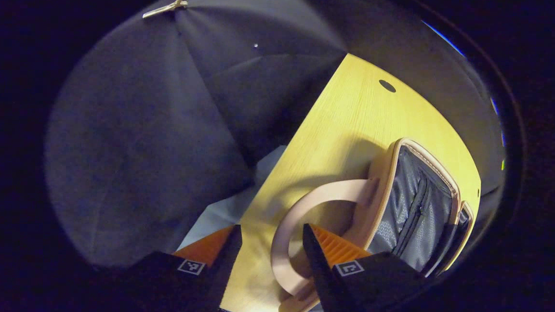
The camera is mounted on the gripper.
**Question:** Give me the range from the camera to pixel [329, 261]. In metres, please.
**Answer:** ~0.071 metres

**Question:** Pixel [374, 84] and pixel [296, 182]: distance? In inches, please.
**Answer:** ~13.7 inches

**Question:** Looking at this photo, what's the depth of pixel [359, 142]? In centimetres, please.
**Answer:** ~21.7 centimetres

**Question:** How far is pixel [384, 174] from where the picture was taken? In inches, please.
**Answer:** ~5.2 inches

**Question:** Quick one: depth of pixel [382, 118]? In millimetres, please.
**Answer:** ~245 millimetres

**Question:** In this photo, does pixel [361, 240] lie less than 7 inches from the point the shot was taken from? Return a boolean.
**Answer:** true

